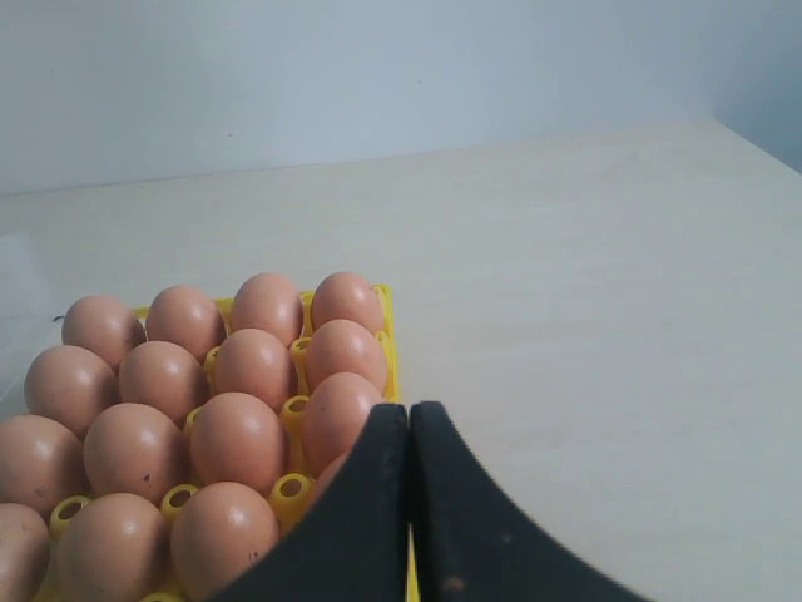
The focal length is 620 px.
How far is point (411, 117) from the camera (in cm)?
67.6
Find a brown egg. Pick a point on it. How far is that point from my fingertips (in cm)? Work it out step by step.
Where the fingertips would meet: at (407, 450), depth ≈ 12.0 cm
Brown egg: at (70, 385), depth ≈ 30.6 cm
Ahead = object depth − fingertip depth = 30.6 − 12.0 = 18.6 cm
Right of the fingertips ≈ -16.3 cm
Down from the fingertips ≈ 2.0 cm
Distance = √(ahead² + right² + down²) = √(18.6² + (-16.3)² + 2.0²) = 24.8 cm
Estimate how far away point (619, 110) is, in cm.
69.4
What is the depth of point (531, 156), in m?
0.667
